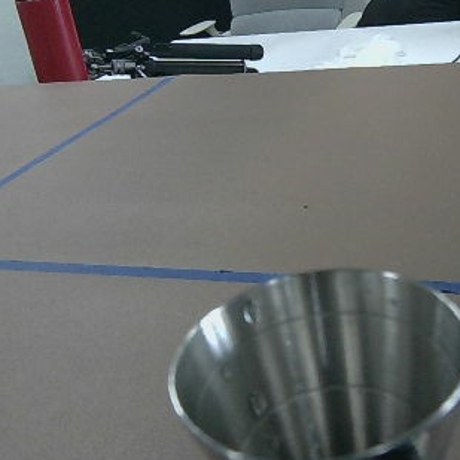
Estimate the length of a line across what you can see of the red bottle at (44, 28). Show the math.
Physical size ≈ 6.0 cm
Edges: (26, 34), (74, 21)
Size in pixels = √((74 − 26)² + (34 − 21)²) = 50 px
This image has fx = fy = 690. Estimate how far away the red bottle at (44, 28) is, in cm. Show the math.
Distance from the camera = focal length × physical size ÷ size in pixels = 690 × 6.0 ÷ 50 = 82.8 cm
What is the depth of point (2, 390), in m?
0.301
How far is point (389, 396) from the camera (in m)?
0.127
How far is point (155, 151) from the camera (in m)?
0.563
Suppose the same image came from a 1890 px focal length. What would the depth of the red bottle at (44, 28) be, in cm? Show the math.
Distance from the camera = focal length × physical size ÷ size in pixels = 1890 × 6.0 ÷ 50 = 226.8 cm
